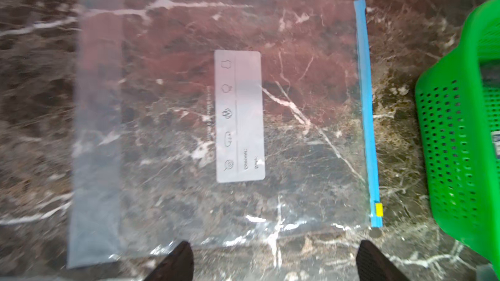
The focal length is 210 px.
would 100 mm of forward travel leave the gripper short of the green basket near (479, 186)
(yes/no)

No

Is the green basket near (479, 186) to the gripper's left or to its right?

Right

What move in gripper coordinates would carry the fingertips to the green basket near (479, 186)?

Right 178 mm; down 34 mm; forward 80 mm

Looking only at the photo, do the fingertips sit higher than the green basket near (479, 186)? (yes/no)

No

